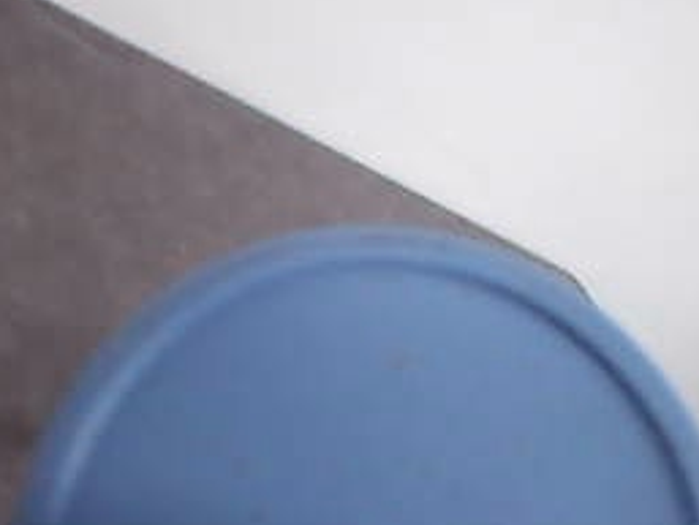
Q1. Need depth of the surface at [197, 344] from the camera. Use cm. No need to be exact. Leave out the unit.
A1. 9

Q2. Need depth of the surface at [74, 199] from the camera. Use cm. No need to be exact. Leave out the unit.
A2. 54

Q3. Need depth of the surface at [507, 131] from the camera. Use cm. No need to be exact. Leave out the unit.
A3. 77

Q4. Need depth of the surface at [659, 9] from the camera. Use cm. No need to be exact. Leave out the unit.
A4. 70

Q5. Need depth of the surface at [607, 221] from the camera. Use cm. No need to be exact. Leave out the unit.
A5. 91

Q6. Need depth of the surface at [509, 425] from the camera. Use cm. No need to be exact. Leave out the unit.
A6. 10

